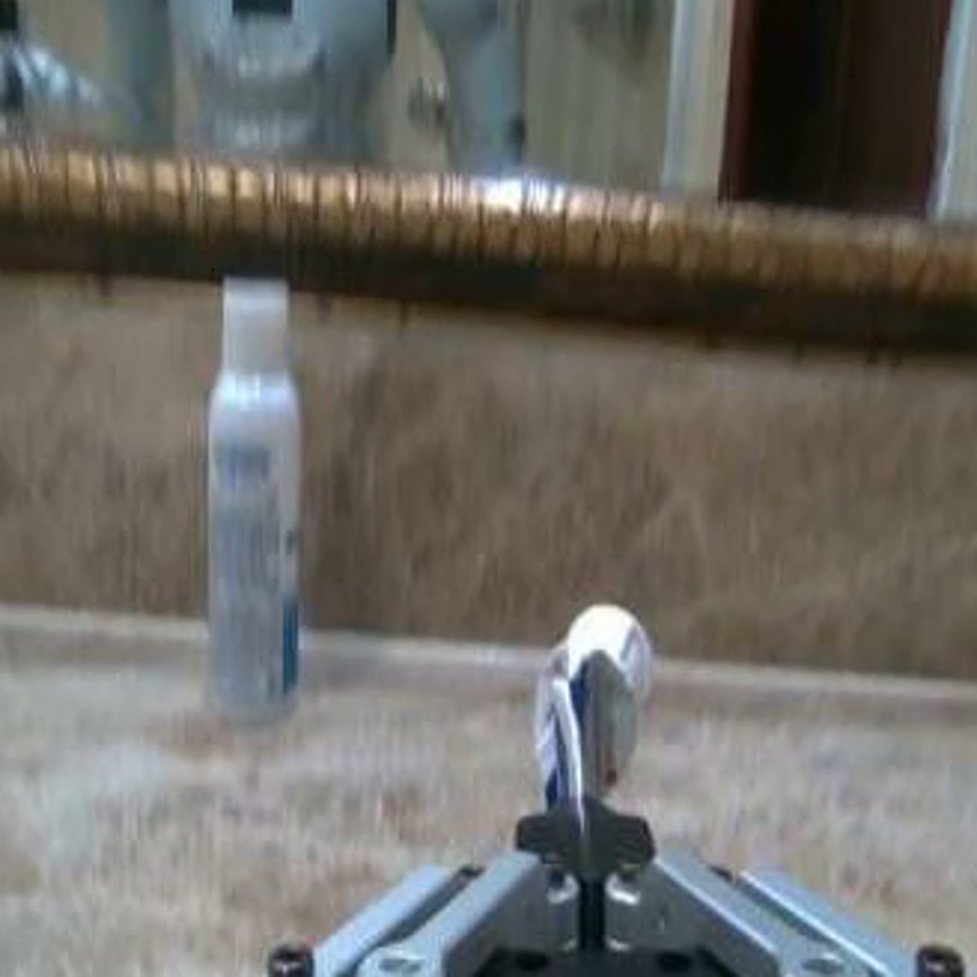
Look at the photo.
- Do you know how wide the white bottle @ (254, 504) is? Use a full sentence.
- The width of the white bottle @ (254, 504) is 3.8 centimetres.
- Compute the depth of the white bottle @ (254, 504) in camera coordinates. Use a full sentence.
- Relative to the camera, the white bottle @ (254, 504) sits at a depth of 41.0 centimetres.
